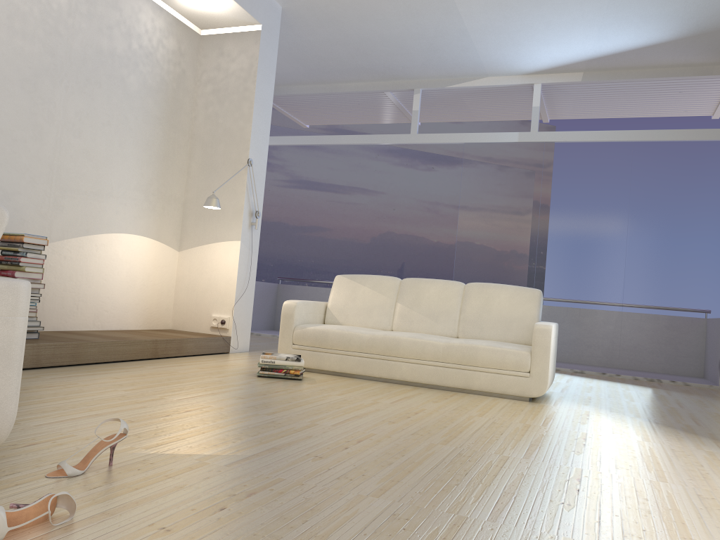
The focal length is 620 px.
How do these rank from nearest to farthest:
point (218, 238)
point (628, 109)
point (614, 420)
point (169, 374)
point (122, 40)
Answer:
point (614, 420) → point (169, 374) → point (122, 40) → point (218, 238) → point (628, 109)

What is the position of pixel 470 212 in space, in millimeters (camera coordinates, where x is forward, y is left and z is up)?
(7884, -1391, 725)

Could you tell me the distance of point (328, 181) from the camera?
12961 millimetres

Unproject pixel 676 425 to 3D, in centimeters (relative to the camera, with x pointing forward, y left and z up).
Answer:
(396, -201, -98)

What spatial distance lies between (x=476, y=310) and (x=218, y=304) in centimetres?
251

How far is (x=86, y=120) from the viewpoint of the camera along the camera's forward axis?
5085 mm

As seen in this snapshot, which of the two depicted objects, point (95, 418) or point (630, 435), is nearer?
point (95, 418)

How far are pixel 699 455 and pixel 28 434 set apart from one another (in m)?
2.99

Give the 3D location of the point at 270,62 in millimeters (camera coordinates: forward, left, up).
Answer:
(6340, 911, 2105)

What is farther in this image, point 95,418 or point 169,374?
point 169,374

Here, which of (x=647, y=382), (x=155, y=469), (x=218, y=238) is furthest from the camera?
(x=647, y=382)

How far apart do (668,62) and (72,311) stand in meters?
6.69

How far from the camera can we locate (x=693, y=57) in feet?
22.4

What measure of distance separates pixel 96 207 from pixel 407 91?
4708 mm

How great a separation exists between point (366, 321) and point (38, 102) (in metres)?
3.10

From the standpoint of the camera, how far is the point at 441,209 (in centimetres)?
1379

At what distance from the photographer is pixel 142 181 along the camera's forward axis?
18.8 feet

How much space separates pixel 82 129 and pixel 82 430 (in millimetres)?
3335

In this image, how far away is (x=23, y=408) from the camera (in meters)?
2.78

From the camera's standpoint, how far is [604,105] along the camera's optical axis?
8.33 metres

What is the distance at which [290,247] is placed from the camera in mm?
12671

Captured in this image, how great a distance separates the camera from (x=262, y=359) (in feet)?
14.7

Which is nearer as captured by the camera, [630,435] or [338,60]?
[630,435]
